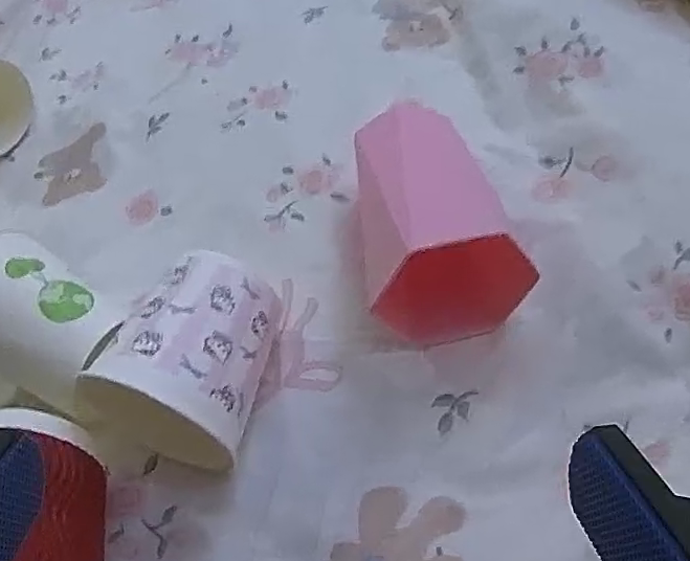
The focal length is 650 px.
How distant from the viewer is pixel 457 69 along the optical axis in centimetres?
35.6

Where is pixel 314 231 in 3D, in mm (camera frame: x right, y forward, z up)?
(-15, 312, 24)

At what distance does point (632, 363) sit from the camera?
0.24 meters

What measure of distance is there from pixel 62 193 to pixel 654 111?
1.114 feet

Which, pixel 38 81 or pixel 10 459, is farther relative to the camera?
pixel 38 81

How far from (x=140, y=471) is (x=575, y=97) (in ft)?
0.92

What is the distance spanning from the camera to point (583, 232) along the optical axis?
0.914 feet

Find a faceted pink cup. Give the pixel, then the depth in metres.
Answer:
(439, 225), 0.229 metres

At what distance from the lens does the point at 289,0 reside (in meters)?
0.43

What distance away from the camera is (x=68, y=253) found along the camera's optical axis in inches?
13.18

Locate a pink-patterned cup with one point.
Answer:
[192, 366]

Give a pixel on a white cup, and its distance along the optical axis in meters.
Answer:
(19, 308), 0.245 meters

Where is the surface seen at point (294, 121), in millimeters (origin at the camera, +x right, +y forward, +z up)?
(-28, 358, 90)

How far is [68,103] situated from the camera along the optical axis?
0.41m

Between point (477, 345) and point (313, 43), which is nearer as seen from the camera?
point (477, 345)

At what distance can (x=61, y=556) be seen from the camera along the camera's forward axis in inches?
7.73

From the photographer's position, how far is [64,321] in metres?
0.24

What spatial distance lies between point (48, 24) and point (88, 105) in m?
0.14

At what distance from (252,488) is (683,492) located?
0.17 m

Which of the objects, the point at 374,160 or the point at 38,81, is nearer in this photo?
the point at 374,160
